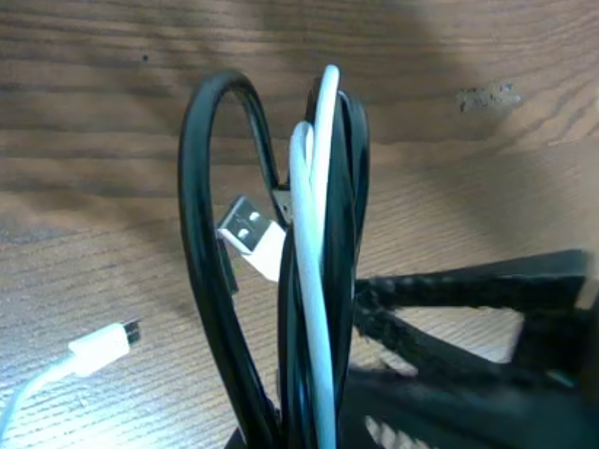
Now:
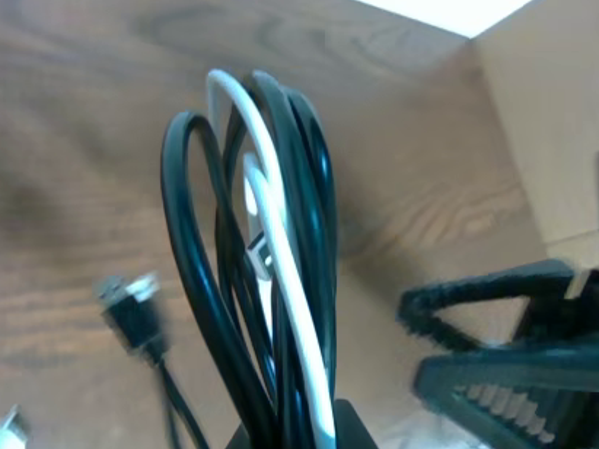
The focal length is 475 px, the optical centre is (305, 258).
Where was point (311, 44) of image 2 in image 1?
out of view
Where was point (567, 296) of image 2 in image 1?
moved
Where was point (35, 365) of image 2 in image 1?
[18, 234]
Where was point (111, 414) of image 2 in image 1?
[126, 315]
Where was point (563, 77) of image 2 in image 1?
out of view
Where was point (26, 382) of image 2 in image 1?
[4, 258]
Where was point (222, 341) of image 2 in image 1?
on the gripper
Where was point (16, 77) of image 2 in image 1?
out of view
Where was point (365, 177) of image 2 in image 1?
[511, 29]
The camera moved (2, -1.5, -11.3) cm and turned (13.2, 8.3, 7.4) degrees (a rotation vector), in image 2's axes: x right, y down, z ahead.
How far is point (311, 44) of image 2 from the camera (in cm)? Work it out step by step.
In image 1: out of view, so can't triangulate
Depth by eye: about 55.2 cm
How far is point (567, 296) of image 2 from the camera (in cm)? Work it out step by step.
In image 1: it moved, so can't triangulate
Depth by eye: about 21.2 cm
